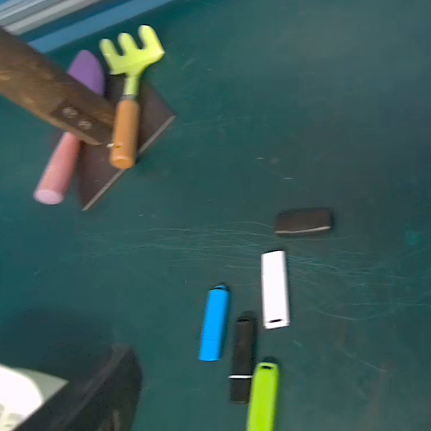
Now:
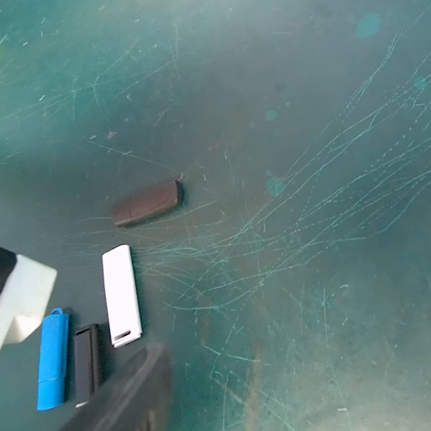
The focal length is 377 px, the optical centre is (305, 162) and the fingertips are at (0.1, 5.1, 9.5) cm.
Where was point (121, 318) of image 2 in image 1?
[273, 307]
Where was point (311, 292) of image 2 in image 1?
out of view
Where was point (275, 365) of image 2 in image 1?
[398, 378]
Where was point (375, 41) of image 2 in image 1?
out of view
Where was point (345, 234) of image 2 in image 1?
out of view
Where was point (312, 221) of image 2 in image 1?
out of view
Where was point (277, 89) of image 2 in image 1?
[421, 159]
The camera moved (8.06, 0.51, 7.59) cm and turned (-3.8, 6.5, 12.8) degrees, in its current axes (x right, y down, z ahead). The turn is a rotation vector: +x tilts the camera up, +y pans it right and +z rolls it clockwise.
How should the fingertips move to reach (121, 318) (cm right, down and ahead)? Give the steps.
In image 1: (273, 307)
Lens distortion: small
Corrected for the turn = (273, 307) rotated by (3.8, -6.5, -12.8) degrees = (261, 289)
Shift in x = 261 − 121 = 140 px
Pixels from centre = 261 − 305 = -44 px
Depth = (focal length × move right − pixels from centre × move ahead) ÷ shift = (377 × 8.06 − (-44) × 7.59) ÷ 140 = (3038.62 − (-333.96)) ÷ 140 = 3372.58 ÷ 140 = 24.1 cm
Right of the camera ≈ -11.8 cm
Down from the camera ≈ 9.4 cm
Offset = (right, down, depth) − fingertips = (-11.8, 9.4, 24.1) − (0.1, 5.1, 9.5) = (-11.9, 4.3, 14.6) cm
Between the fingers? no
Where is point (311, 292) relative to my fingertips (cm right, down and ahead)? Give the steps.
In image 1: out of view, so can't triangulate
Estimated depth ≈ 21.9 cm
Right of the camera ≈ 0.3 cm
Down from the camera ≈ 7.0 cm
Offset = (right, down, depth) − fingertips = (0.3, 7.0, 21.9) − (0.1, 5.1, 9.5) = (0.2, 1.9, 12.4) cm
Between the fingers? no
